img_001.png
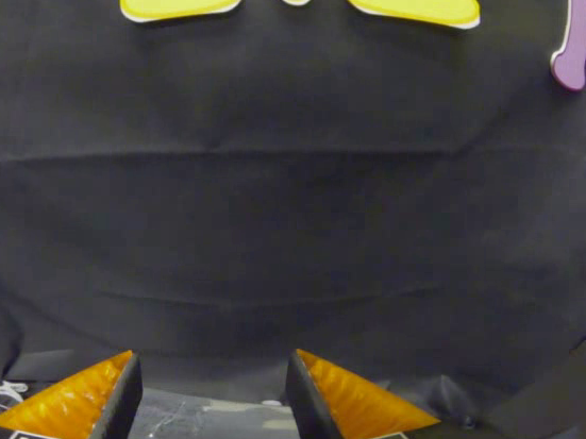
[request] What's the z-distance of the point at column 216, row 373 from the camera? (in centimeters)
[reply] 74.5
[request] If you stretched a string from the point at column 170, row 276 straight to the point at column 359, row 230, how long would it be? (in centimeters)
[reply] 30.2
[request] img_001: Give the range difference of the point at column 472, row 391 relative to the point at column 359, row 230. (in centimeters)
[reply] 28.9
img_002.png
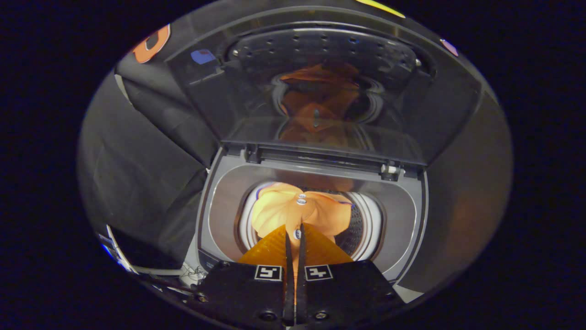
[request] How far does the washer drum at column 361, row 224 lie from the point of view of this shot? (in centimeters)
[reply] 21.8
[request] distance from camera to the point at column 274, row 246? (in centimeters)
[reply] 9.3
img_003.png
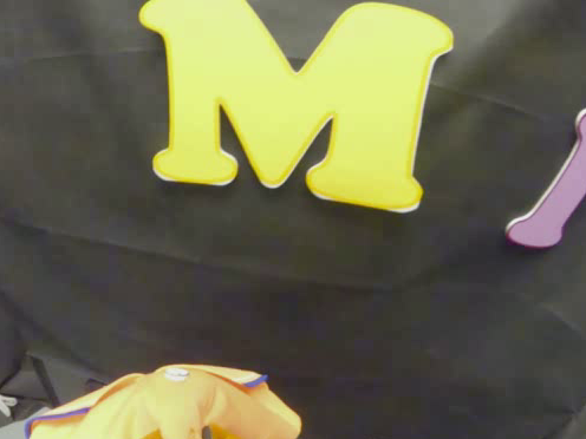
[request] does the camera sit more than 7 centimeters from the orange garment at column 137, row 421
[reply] yes
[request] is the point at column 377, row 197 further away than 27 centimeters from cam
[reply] yes
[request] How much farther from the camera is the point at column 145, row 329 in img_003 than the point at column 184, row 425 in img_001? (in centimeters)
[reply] 47.0
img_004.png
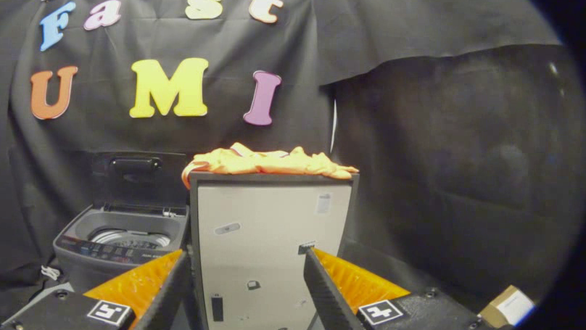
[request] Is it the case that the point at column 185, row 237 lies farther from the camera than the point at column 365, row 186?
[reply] no
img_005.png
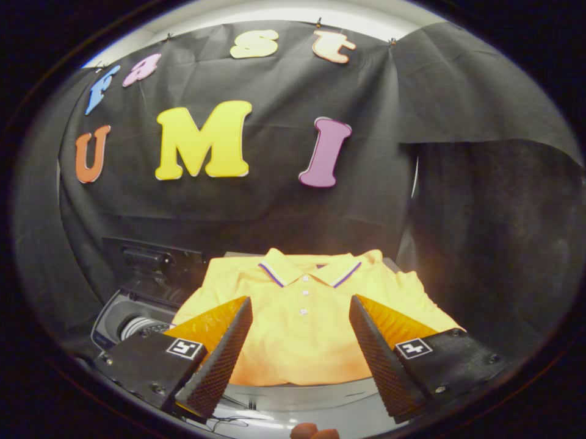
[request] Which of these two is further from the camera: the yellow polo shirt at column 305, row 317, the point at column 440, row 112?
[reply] point at column 440, row 112
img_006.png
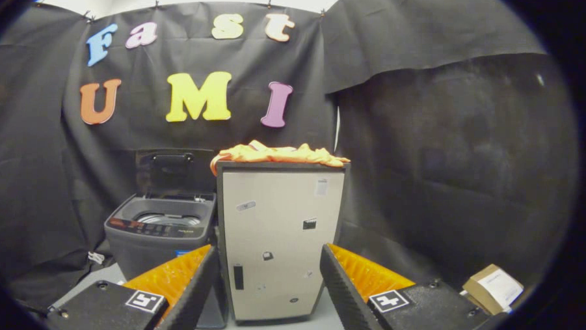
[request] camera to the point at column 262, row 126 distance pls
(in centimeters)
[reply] 112.8
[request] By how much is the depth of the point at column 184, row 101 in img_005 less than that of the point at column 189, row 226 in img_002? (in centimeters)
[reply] 37.8
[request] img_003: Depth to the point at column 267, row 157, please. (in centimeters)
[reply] 48.7
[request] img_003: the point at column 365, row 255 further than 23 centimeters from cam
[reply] yes
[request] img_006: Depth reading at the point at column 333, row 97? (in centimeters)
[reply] 117.6
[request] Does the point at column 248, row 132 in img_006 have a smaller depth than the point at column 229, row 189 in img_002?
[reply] no
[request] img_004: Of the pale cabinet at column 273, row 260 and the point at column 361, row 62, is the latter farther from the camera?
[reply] yes
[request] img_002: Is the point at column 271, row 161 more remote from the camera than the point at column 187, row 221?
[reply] no
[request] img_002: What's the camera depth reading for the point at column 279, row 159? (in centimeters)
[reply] 22.6
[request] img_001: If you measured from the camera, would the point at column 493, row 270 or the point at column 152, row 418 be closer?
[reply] point at column 152, row 418
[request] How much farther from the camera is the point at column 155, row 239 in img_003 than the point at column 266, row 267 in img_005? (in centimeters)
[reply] 29.7
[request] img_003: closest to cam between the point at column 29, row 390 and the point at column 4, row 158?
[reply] point at column 4, row 158
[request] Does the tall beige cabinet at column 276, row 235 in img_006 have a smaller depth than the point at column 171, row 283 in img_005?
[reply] no
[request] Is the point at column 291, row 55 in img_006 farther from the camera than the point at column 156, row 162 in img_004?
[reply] yes
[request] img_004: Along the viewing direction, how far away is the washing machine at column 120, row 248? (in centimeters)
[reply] 43.9
